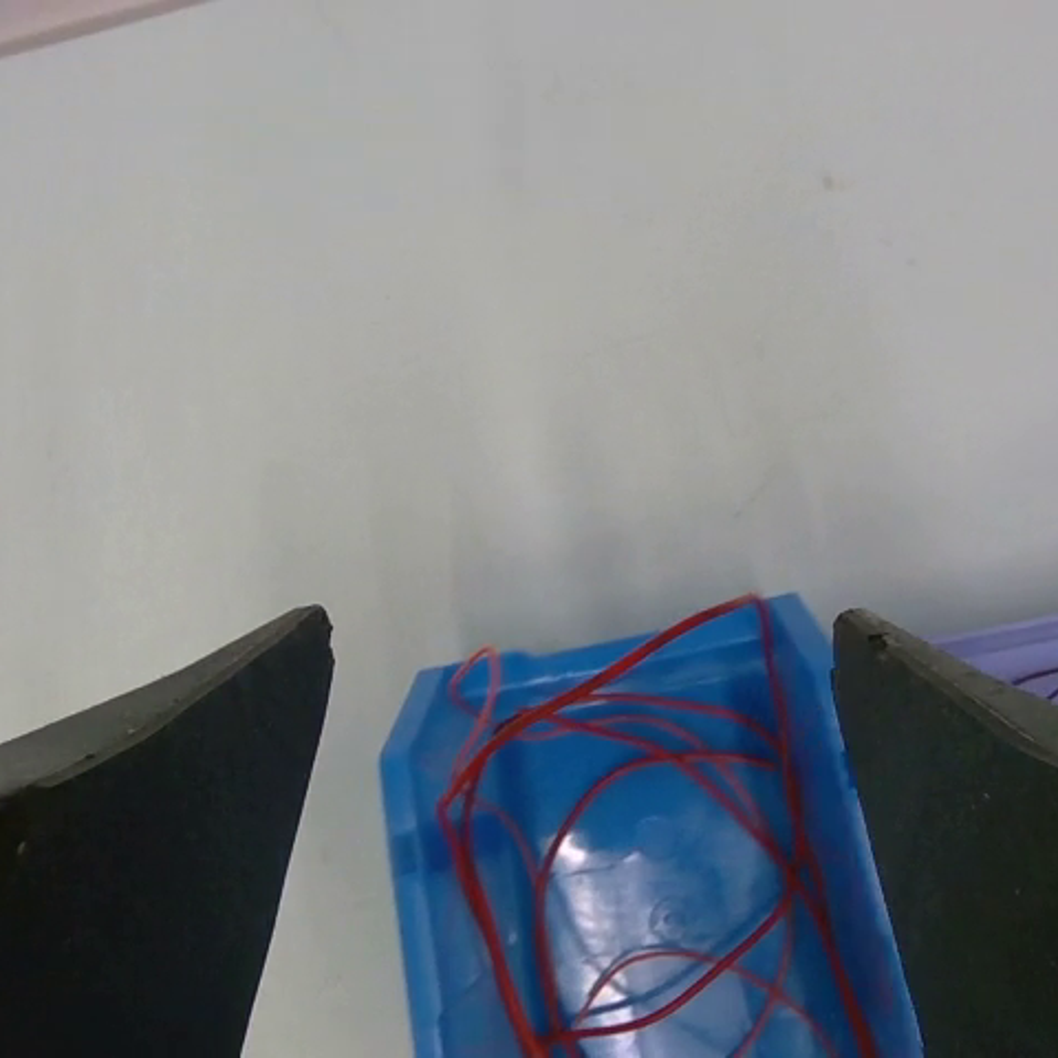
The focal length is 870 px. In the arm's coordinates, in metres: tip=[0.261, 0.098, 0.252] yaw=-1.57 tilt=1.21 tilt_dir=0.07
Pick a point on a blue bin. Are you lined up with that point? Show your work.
Blue bin: at (655, 869)
Where the gripper would land if lowered vertically: (683, 742)
Gap right in the picture ≈ -0.013 m
Gap up in the picture ≈ -0.052 m
Picture right, in the arm's axes = (cos(yaw), sin(yaw)) = (cos(-1.57), sin(-1.57)) = (0.001, -1.000)
Picture up, in the arm's axes = (-sin(yaw), cos(yaw)) = (1.000, 0.001)
Move = gap right · picture right + gap up · picture up = -0.013 · (0.001, -1.000) + (-0.052) · (1.000, 0.001) = (-0.052, 0.013) m
Goal = tip + move = (0.261, 0.098) + (-0.052, 0.013) = (0.209, 0.111) m
Length of the move = √((-0.052)² + 0.013²) = 0.054 m
Lined up (within 0.02 m)? 0.054 ≥ 0.02, so no
